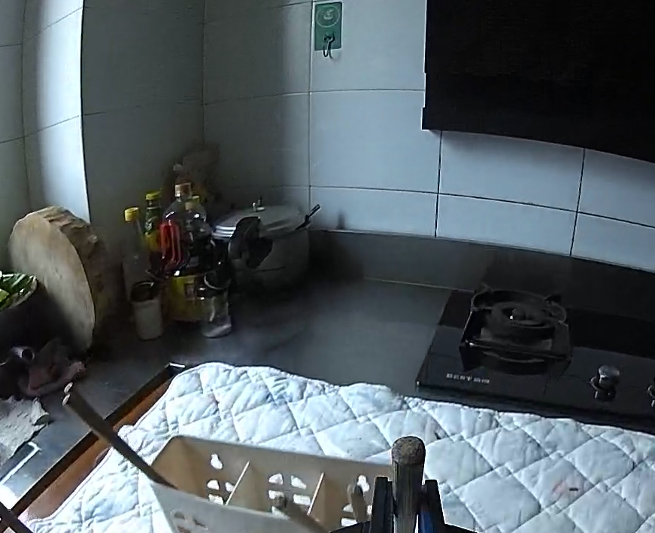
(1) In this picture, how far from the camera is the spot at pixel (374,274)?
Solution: 1155 millimeters.
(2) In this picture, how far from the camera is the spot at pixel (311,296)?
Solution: 1065 millimeters.
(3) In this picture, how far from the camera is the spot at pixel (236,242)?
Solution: 941 millimeters.
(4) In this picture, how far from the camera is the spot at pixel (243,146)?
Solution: 1229 millimeters.
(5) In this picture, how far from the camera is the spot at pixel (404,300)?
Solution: 1032 millimeters.
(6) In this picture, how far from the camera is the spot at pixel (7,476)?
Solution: 513 millimeters.
